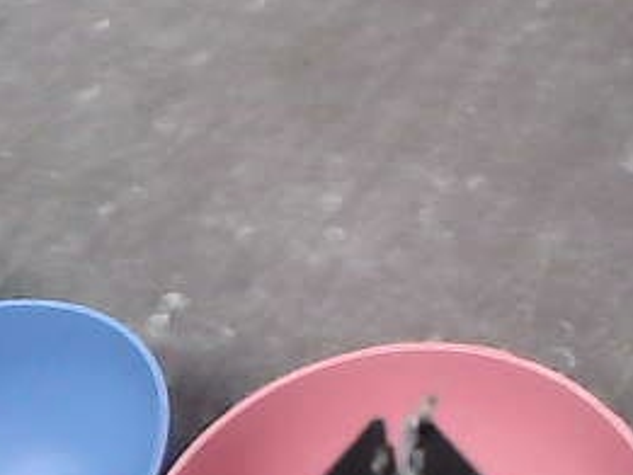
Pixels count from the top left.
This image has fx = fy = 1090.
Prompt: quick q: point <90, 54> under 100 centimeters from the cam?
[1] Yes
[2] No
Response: 1

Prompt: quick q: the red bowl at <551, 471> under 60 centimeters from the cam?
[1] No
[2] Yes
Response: 2

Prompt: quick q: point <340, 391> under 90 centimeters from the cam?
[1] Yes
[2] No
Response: 1

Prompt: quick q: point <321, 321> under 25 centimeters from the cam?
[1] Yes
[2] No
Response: 2

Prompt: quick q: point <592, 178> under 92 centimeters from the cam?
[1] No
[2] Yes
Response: 2

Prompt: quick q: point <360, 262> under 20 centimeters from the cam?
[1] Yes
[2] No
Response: 2

